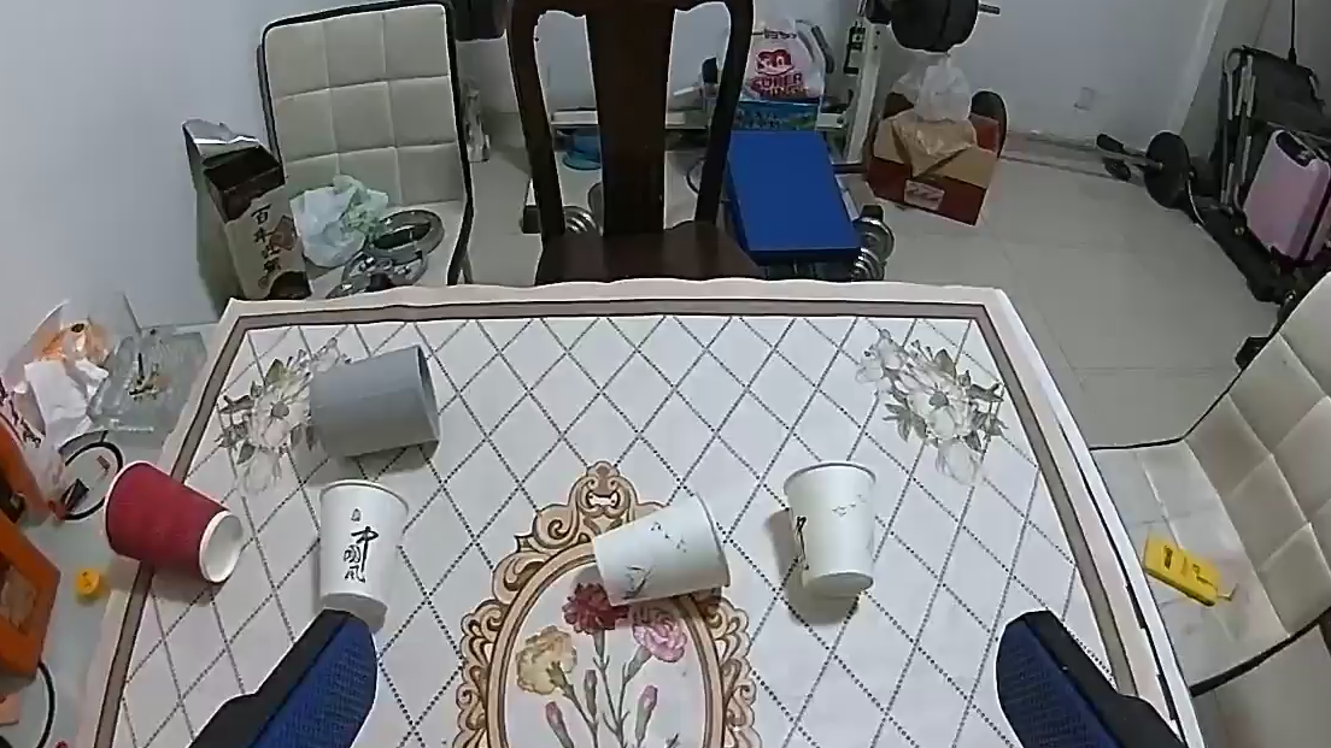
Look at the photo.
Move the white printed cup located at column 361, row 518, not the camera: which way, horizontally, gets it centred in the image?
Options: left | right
right
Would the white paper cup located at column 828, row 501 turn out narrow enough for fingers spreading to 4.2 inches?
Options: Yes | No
Yes
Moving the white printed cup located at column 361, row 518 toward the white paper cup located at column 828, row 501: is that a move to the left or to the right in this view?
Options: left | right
right
